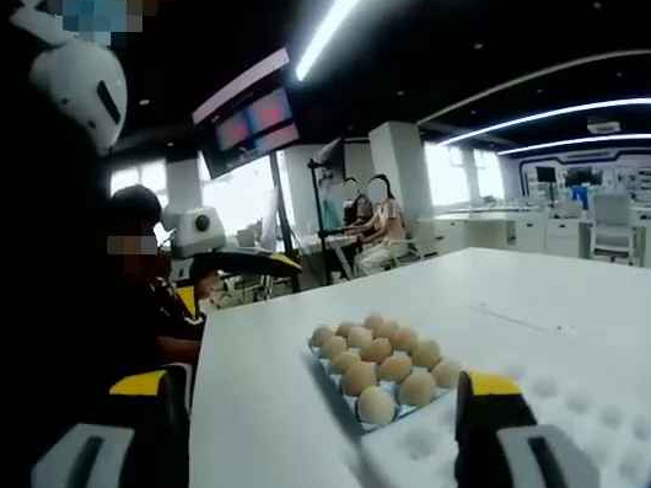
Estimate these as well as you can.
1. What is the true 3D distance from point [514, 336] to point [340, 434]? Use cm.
The actual distance between point [514, 336] and point [340, 434] is close to 33.6cm.
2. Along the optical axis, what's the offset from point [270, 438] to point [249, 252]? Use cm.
Seen from the camera, point [249, 252] lies further off than point [270, 438] by about 10.9cm.
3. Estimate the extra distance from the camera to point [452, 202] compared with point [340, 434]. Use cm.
How much farther point [452, 202] is than point [340, 434] from the camera: 528.0cm.
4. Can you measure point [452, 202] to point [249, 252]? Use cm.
The distance from point [452, 202] to point [249, 252] is 611.2cm.
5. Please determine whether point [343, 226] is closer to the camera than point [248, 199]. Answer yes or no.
Yes.
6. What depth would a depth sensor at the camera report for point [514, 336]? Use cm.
Point [514, 336] lies at roughly 34.1cm from the camera.
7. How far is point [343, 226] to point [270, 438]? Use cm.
The 3D distance between point [343, 226] and point [270, 438] comes to 189.7cm.
